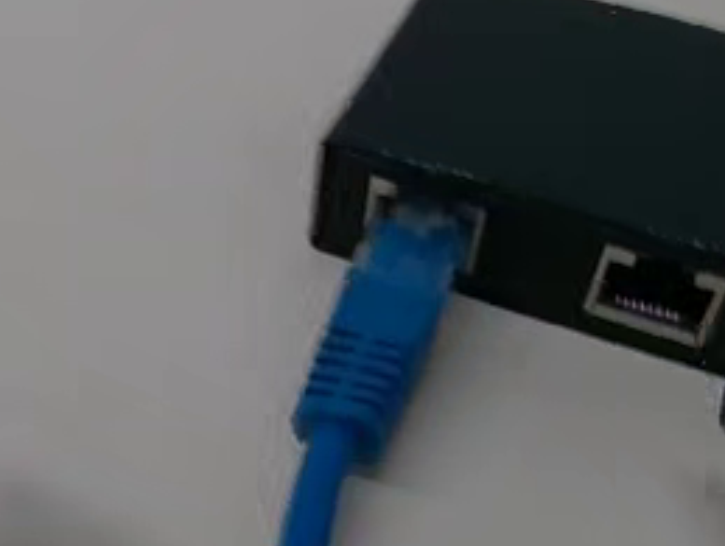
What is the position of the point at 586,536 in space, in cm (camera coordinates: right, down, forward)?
(2.4, 2.8, 11.9)

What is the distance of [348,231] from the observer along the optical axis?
0.473ft

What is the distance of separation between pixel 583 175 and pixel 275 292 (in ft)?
0.133

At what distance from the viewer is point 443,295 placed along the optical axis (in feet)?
0.425

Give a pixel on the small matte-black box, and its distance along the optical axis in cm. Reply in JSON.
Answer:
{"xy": [592, 172], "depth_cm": 13.6}

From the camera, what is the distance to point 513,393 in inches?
5.25

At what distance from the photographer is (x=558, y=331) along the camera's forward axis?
0.465 ft

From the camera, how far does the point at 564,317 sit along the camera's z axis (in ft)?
0.462

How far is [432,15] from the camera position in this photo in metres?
0.160

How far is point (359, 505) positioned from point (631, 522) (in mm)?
29

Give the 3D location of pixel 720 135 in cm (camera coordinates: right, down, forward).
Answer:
(4.4, -1.7, 14.4)

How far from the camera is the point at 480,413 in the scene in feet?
0.428

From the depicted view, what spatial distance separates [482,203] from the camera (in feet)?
0.440
